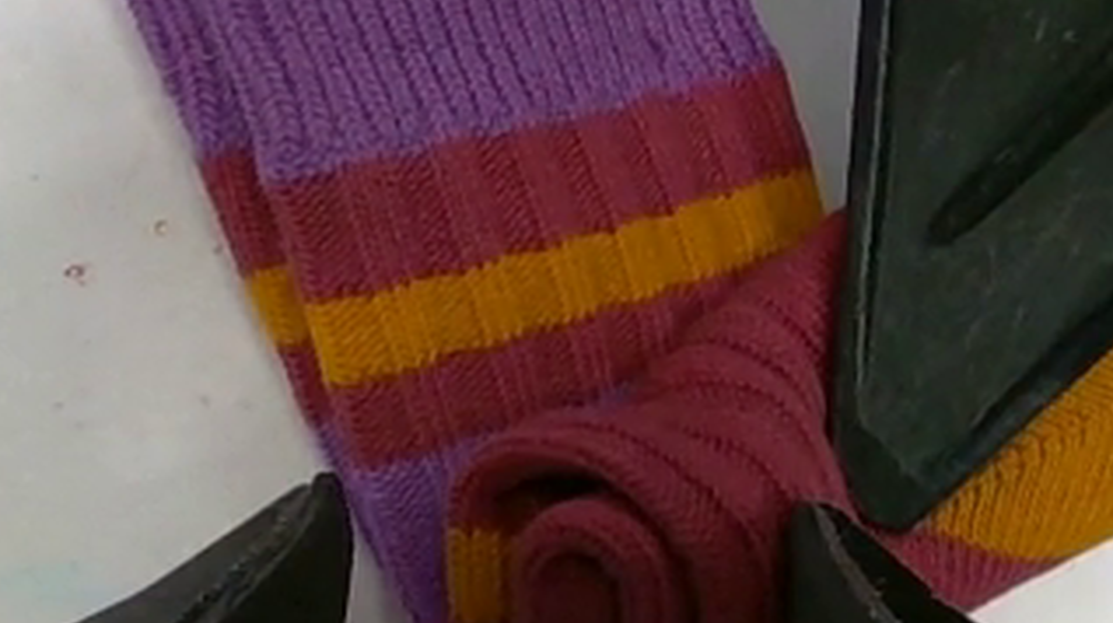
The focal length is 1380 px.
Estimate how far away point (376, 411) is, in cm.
16.5
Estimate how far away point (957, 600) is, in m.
0.176
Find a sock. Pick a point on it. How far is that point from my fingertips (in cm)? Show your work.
Where the fingertips would meet: at (563, 525), depth: about 14.9 cm
Sock: at (463, 54), depth: about 17.4 cm
Forward = object depth - fingertip depth = 17.4 - 14.9 = 2.5 cm
Right of the fingertips: about -1.4 cm
Down from the fingertips: about -5.7 cm
Distance = sqrt(forward^2 + right^2 + down^2) = sqrt(2.5^2 + (-1.4)^2 + (-5.7)^2) = 6.4 cm
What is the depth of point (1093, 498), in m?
0.175
